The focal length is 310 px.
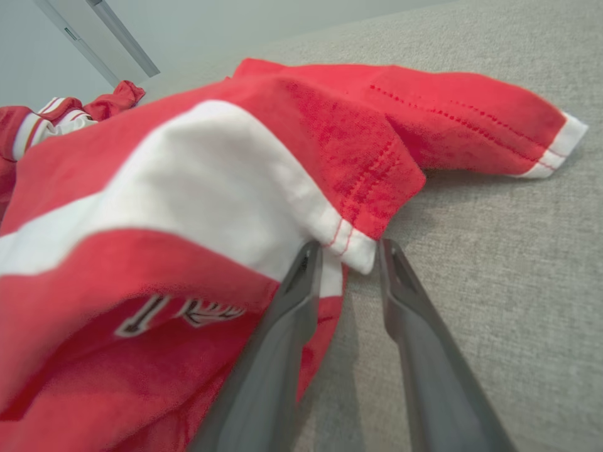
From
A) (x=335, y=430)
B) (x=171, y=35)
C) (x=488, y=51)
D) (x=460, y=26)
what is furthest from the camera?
(x=171, y=35)

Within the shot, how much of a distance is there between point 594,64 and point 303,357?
0.17 meters

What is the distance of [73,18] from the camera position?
31.51 inches

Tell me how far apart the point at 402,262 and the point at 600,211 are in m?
0.07

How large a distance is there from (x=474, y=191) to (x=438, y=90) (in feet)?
0.13

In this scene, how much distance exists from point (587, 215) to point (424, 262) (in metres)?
0.05

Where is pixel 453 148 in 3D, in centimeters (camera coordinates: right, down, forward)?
(4.8, -2.4, 9.2)

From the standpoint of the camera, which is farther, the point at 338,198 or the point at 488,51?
the point at 488,51

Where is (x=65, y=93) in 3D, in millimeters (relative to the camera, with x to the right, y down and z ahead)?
(-579, -327, 811)

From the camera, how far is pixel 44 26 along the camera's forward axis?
2.489 feet

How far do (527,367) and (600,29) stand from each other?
0.564ft

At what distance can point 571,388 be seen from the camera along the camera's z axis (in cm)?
6.5

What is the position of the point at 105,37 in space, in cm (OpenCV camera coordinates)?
(-51.9, -50.2, 86.3)

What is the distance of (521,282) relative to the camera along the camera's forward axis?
0.08 metres

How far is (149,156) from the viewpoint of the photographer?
2.53 inches

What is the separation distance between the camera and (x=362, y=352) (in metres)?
0.09

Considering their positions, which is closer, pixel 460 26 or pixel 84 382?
pixel 84 382

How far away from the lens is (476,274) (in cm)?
9.0

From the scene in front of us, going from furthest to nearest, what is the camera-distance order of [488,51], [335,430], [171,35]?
[171,35] > [488,51] > [335,430]

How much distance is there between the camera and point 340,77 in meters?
0.10

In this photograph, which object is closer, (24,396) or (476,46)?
(24,396)

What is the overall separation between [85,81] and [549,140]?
1.04 metres

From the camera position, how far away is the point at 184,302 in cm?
7.1
